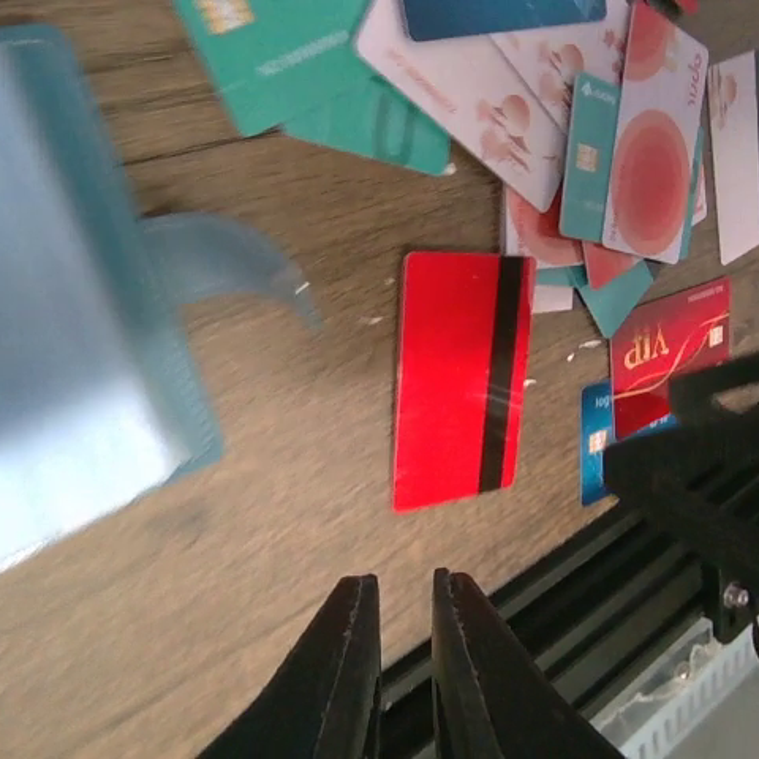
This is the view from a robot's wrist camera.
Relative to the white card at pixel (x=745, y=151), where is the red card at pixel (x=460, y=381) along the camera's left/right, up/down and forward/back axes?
0.14 m left, 0.10 m down, 0.07 m back
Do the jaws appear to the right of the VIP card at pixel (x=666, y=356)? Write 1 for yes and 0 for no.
0
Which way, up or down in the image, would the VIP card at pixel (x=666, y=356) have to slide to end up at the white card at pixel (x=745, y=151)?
up
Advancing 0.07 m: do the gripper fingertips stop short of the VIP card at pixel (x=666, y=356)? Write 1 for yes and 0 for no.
1
